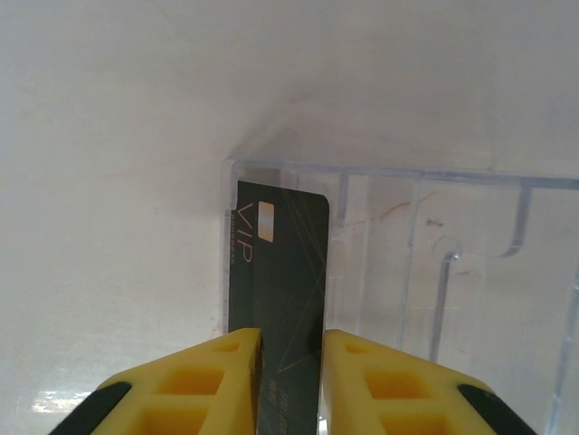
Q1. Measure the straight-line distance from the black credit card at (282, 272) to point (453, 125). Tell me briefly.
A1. The estimated distance from point (453, 125) to the black credit card at (282, 272) is 8.5cm.

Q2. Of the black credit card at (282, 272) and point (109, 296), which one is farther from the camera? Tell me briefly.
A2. Comparing the black credit card at (282, 272) and point (109, 296), the more distant object is point (109, 296).

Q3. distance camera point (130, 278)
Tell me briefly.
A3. The depth of point (130, 278) is 12.9cm.

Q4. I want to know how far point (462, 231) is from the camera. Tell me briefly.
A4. Seen from the camera, point (462, 231) lies at a depth of 13.8cm.

